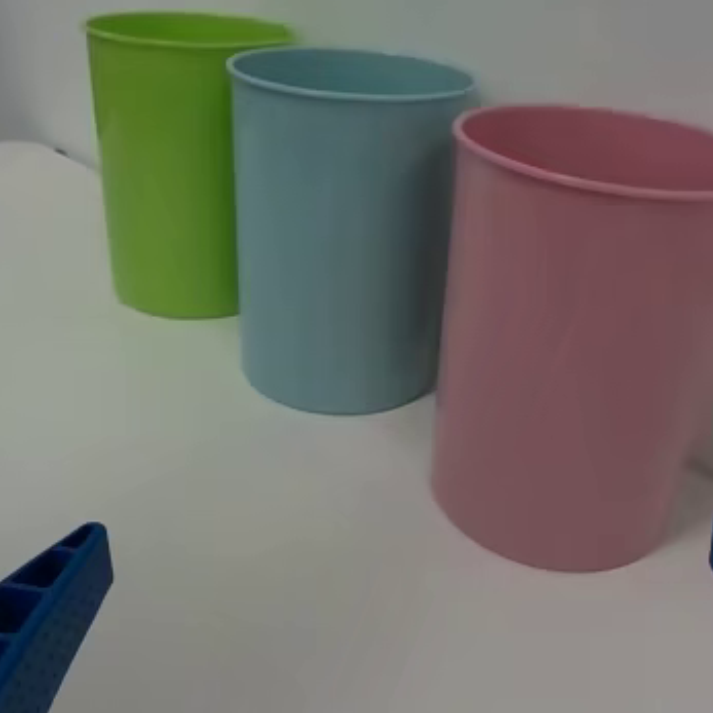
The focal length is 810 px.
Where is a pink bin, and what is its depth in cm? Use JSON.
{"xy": [590, 296], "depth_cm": 37.0}
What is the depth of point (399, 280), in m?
0.530
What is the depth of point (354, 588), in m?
0.421
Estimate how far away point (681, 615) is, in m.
0.424
